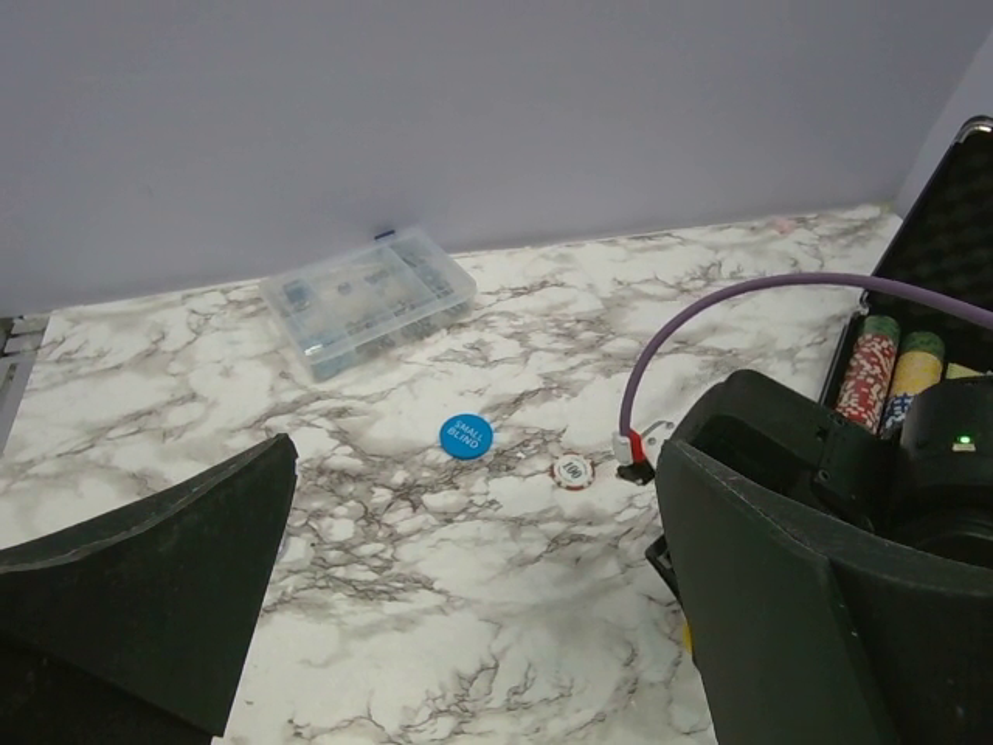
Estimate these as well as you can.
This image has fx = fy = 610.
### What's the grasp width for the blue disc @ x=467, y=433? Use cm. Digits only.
5.0

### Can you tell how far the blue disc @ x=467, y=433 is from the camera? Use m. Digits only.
0.575

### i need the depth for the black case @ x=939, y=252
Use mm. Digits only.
604

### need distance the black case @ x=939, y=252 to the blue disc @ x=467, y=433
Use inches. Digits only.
19.9

